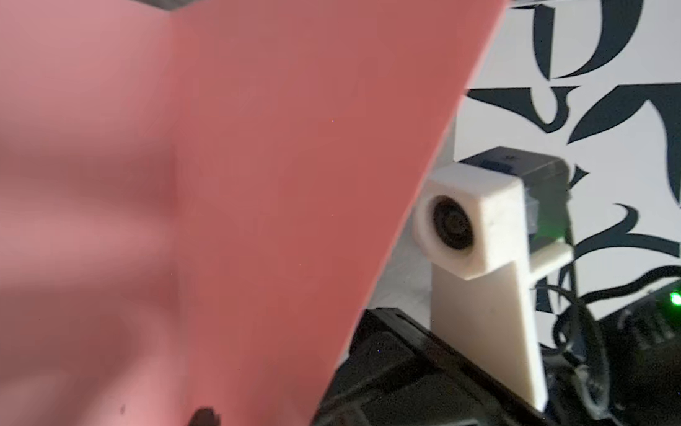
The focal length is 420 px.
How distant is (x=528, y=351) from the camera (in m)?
0.153

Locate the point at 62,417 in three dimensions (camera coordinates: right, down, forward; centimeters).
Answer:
(-5.9, 4.1, 8.1)

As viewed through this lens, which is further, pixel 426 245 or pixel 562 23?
pixel 562 23

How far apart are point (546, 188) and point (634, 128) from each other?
25.57 inches

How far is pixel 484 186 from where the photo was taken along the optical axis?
14.0 cm

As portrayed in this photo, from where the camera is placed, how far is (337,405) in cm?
14.3

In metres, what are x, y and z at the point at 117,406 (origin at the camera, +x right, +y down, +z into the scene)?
(-0.053, 0.043, 0.093)

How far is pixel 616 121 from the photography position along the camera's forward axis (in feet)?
2.266

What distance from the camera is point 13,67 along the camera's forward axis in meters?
0.065

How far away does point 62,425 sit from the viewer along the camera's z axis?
81mm

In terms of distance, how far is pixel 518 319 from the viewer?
0.498 feet

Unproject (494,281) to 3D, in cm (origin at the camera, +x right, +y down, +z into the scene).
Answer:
(5.0, 2.1, 15.3)

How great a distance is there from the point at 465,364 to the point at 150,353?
0.114 m

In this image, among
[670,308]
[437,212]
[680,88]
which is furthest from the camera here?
[680,88]

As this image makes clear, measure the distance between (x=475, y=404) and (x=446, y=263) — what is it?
45 mm

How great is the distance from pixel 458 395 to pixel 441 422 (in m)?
0.011

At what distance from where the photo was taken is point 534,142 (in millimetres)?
720

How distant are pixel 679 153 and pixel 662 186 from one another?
47 mm

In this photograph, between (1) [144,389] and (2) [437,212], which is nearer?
(1) [144,389]

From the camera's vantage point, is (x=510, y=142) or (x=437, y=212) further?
(x=510, y=142)

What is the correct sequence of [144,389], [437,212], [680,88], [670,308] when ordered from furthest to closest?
1. [680,88]
2. [670,308]
3. [437,212]
4. [144,389]

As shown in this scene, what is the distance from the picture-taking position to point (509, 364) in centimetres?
15.8

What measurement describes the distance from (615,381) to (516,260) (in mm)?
93
